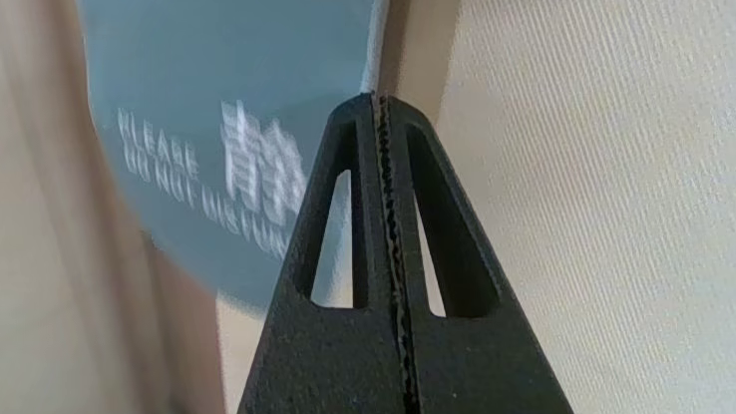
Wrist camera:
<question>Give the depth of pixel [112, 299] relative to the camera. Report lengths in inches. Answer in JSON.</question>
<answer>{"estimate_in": 30.3}</answer>
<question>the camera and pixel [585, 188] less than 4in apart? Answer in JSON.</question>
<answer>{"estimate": false}</answer>
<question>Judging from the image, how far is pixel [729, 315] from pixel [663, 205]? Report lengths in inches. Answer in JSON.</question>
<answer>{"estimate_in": 1.3}</answer>
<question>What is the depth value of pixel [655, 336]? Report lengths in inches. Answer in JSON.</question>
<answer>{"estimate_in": 7.5}</answer>
